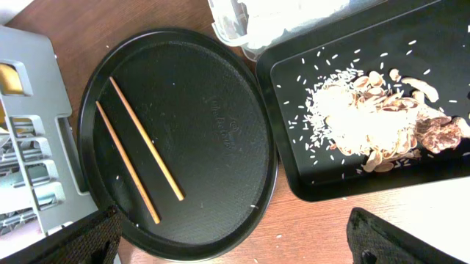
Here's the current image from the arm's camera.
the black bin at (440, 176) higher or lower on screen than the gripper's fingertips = Higher.
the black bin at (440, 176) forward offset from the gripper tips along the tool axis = 13.1 cm.
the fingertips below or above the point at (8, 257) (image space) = Above.
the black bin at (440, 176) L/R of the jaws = Right.
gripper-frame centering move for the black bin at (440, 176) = 21.3 cm right, then 7.2 cm down.
